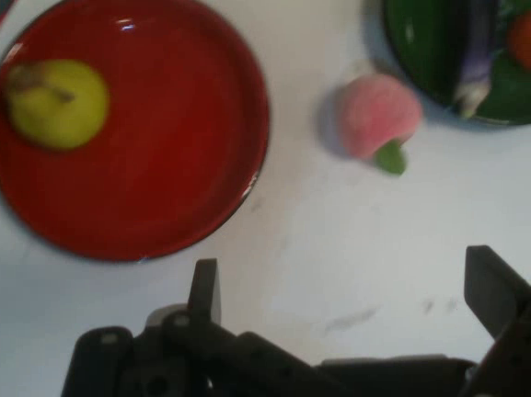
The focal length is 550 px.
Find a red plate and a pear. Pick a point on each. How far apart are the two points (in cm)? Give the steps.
Red plate: at (154, 167), depth ≈ 49.7 cm
Pear: at (58, 102), depth ≈ 45.4 cm
Gap in the image plane ≈ 8.8 cm
Depth gap = 49.7 - 45.4 = 4.3 cm
Total distance = sqrt(gap in the image plane^2 + depth gap^2) = sqrt(8.8^2 + 4.3^2) = 9.8 cm
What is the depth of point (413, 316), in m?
0.502
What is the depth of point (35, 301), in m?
0.475
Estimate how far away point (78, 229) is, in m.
0.479
